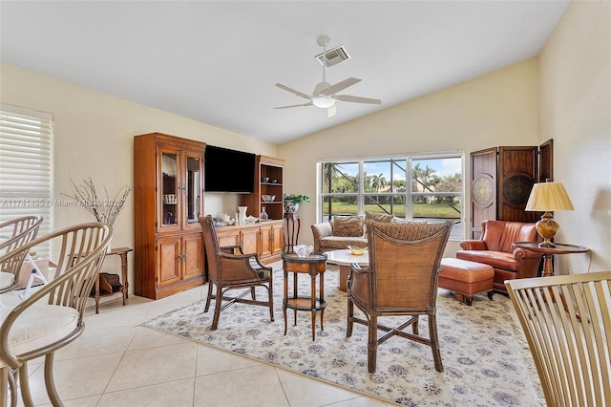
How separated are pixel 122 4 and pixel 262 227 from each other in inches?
148

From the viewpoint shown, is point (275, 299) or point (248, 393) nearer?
point (248, 393)

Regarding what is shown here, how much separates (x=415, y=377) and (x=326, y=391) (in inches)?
25.5

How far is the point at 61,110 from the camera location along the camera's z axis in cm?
319

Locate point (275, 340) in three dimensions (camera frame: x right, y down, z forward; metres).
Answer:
(-0.26, 1.19, 2.63)

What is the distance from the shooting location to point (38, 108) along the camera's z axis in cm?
302

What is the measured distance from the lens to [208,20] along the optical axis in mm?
2688

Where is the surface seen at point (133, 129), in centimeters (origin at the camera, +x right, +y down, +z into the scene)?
(-222, -95, 388)

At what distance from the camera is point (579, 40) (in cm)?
334

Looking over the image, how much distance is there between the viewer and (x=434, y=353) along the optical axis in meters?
2.18

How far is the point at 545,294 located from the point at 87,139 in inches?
165

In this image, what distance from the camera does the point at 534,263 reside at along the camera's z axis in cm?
362

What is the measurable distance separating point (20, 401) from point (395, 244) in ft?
8.47

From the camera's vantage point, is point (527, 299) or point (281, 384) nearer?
point (527, 299)

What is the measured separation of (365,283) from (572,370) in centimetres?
142

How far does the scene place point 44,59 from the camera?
2.80 metres

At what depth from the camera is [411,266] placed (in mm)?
2137

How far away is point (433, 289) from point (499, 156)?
138 inches

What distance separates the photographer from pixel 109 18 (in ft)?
7.99

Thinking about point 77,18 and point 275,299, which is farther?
point 275,299

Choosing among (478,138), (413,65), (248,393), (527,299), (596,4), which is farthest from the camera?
(478,138)

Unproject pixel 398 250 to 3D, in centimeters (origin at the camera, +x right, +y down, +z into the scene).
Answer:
(65, 33, 211)

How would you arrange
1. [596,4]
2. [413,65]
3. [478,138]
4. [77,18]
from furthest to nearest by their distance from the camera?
1. [478,138]
2. [413,65]
3. [596,4]
4. [77,18]
